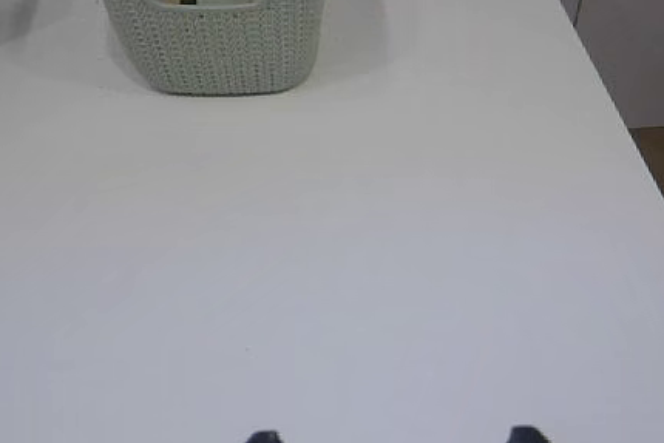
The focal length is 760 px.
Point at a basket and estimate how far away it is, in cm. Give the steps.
Location: (213, 27)
Edge pixels: (110, 23), (320, 23)
Span in the image = 320 − 110 = 210 px
Real span ≈ 14.0 cm
Depth = focal length × real span ÷ span in the image = 760 × 14.0 ÷ 210 = 50.7 cm
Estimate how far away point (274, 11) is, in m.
0.50
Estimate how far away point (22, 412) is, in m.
0.38
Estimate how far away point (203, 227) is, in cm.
46.4
